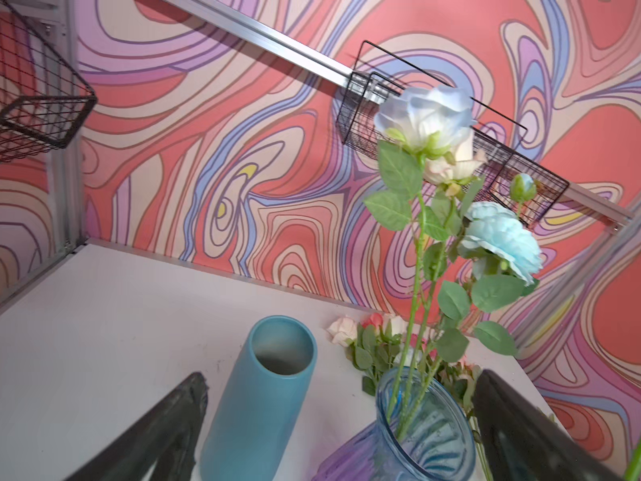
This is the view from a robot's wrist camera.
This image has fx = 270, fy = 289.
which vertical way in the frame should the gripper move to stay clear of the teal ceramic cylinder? up
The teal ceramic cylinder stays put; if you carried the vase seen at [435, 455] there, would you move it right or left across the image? left
